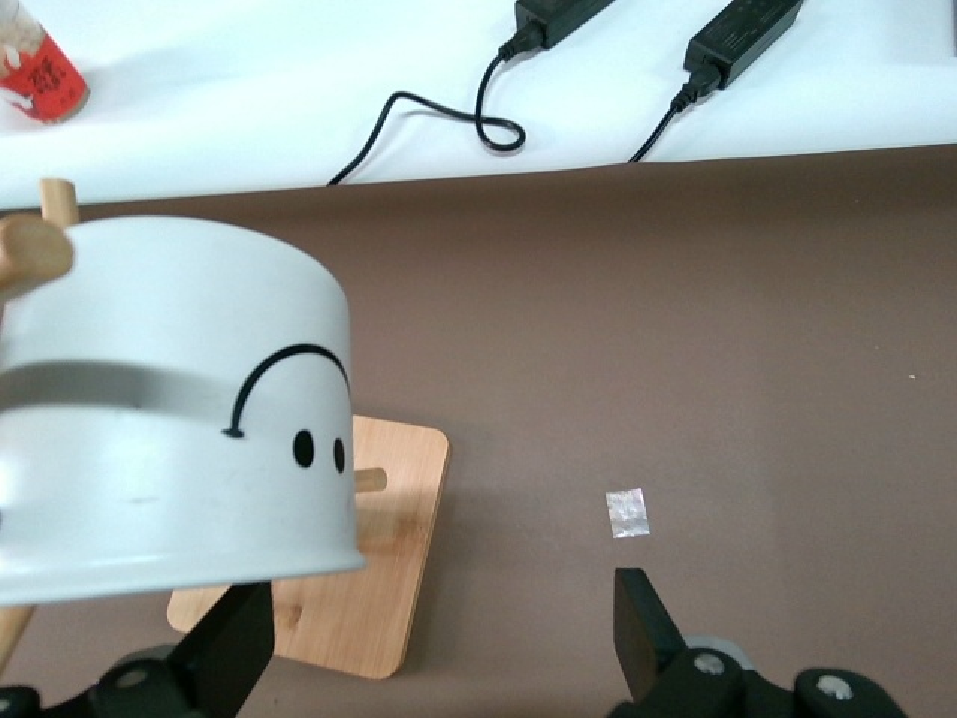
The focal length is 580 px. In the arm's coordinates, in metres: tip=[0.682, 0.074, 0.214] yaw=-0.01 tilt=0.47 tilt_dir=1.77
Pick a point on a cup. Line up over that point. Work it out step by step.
Cup: pixel (165, 403)
Going straight down, the gripper lands at: (507, 586)
Gap right in the image ≈ -0.049 m
Gap up in the image ≈ 0.037 m
Image right, in the arm's axes = (cos(yaw), sin(yaw)) = (cos(-0.01), sin(-0.01)) = (1.000, -0.010)
Image up, in the arm's axes = (-sin(yaw), cos(yaw)) = (0.010, 1.000)
Move = gap right × image right + gap up × image up = -0.049 × (1.000, -0.010) + 0.037 × (0.010, 1.000) = (-0.049, 0.037) m
Goal = tip + move = (0.682, 0.074) + (-0.049, 0.037) = (0.633, 0.111) m
Distance to move = √((-0.049)² + 0.037²) = 0.061 m
Lined up to begin with (within 0.02 m)? 0.061 ≥ 0.02, so no
